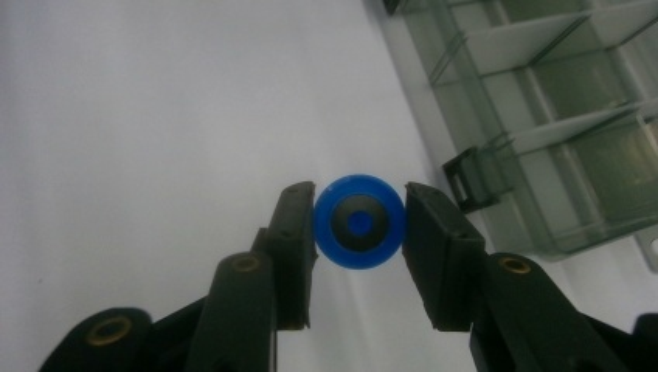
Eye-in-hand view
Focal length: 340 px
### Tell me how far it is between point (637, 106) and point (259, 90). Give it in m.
0.169

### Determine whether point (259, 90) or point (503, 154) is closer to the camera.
point (503, 154)

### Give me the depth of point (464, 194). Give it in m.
0.158

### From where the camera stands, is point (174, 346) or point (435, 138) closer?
point (174, 346)

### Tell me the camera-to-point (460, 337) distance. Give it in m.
0.153

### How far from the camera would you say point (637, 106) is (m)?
0.143

